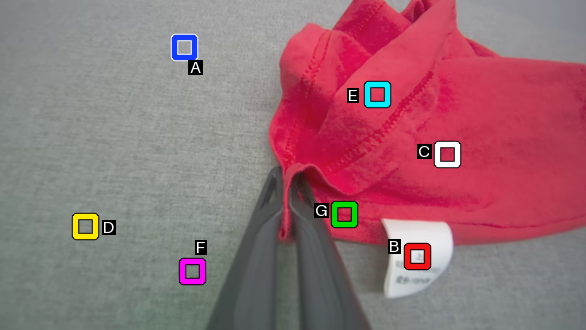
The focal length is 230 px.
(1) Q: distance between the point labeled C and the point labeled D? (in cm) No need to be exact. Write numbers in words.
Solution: Seventeen centimetres.
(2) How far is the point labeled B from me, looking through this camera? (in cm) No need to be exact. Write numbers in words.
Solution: Eight centimetres.
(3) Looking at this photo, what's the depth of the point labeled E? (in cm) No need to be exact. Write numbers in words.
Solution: Nine centimetres.
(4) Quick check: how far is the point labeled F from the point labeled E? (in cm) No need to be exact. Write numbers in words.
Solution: Ten centimetres.
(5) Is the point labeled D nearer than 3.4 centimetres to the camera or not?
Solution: No.
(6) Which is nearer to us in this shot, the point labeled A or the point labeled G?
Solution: The point labeled G.
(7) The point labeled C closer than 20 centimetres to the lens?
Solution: Yes.
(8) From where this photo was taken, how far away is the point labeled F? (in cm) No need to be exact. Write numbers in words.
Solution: Eight centimetres.
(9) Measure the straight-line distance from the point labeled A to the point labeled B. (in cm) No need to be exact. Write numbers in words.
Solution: Seventeen centimetres.
